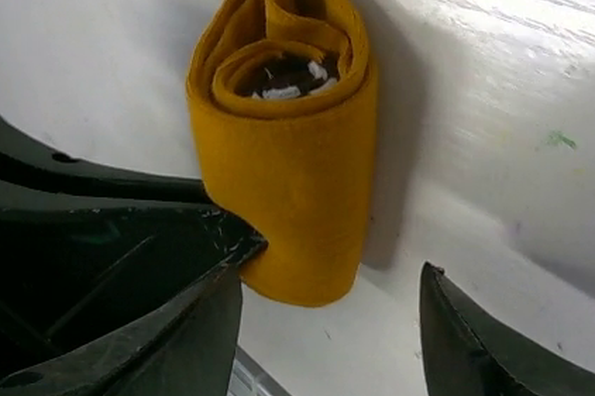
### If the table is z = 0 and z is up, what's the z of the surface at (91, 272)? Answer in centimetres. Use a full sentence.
Measured up from the table, the surface at (91, 272) is at 8.1 centimetres.

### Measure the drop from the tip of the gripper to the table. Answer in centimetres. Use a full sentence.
The fingertips are 4.5 centimetres off the table.

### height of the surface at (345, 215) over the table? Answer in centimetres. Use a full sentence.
The surface at (345, 215) is 2.1 centimetres above the table.

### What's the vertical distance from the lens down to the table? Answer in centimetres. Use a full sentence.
The camera is 12.3 centimetres above the table.

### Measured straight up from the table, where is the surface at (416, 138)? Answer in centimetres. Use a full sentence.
Measured up from the table, the surface at (416, 138) is at 0.0 centimetres.

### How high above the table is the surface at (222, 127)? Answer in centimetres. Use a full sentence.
Relative to the table, the height of the surface at (222, 127) is 4.7 centimetres.

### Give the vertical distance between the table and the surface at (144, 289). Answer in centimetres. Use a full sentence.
Measured up from the table, the surface at (144, 289) is at 7.0 centimetres.

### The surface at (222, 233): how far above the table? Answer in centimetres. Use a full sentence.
Relative to the table, the height of the surface at (222, 233) is 4.7 centimetres.

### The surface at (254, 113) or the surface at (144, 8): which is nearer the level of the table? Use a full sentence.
The one that's lower is the surface at (144, 8).

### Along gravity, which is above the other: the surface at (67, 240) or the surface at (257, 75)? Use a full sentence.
Of the surface at (67, 240) and the surface at (257, 75), the surface at (67, 240) is higher.

